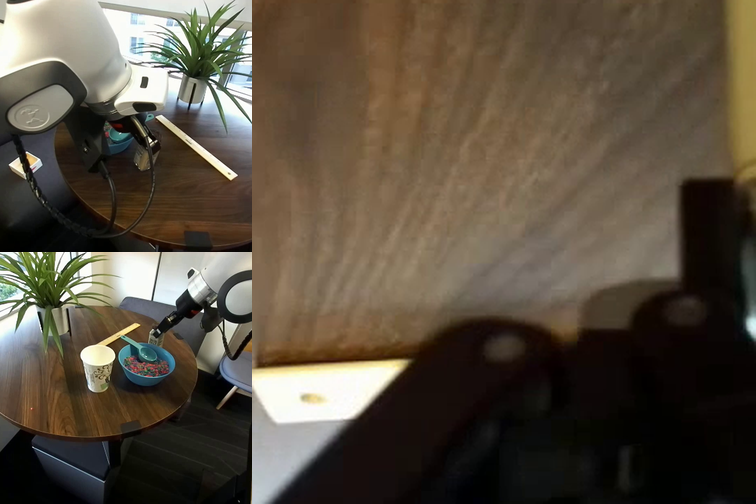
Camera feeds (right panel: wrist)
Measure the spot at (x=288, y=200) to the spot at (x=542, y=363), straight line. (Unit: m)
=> ~0.187 metres.
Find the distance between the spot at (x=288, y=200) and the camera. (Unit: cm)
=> ~29.4 centimetres.
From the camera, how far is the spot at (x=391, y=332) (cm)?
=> ~34.4 centimetres.
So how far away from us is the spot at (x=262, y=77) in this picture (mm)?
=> ~258 millimetres.
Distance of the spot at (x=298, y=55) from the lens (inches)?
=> ~9.9 inches.
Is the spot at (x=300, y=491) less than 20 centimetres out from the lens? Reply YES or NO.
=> YES.
